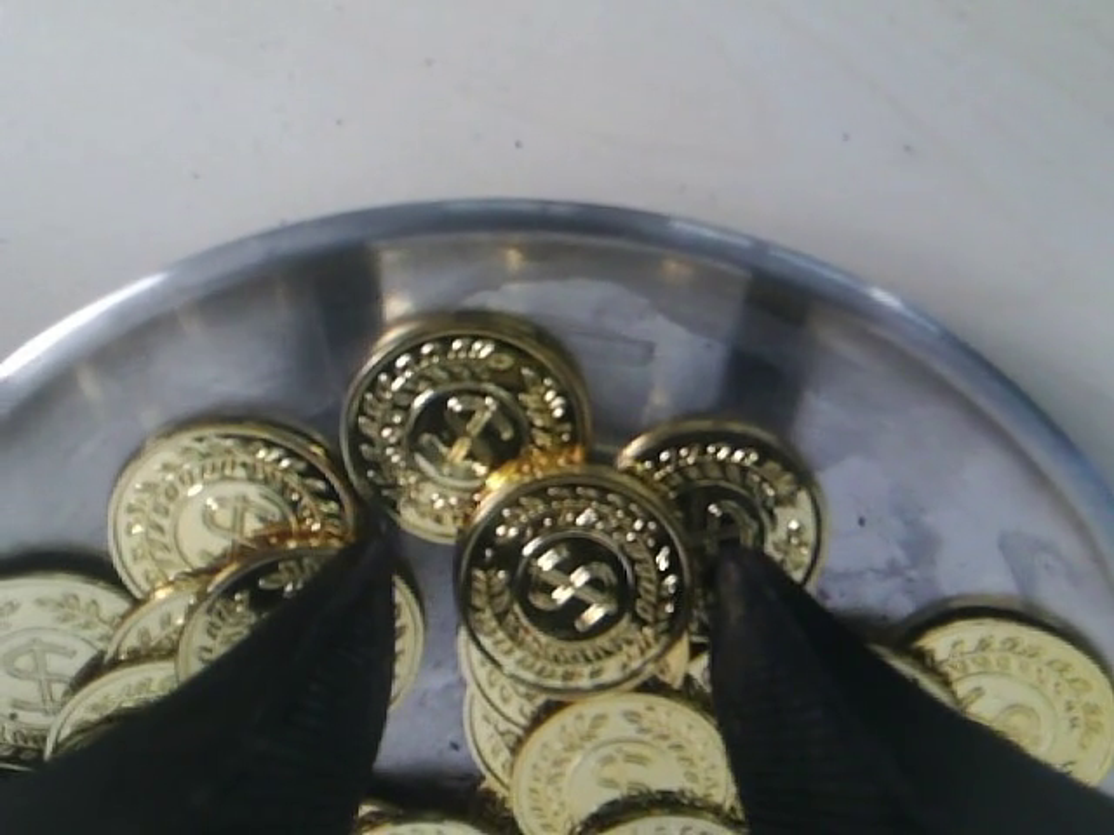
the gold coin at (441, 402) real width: 24 millimeters
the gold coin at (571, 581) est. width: 33 millimeters
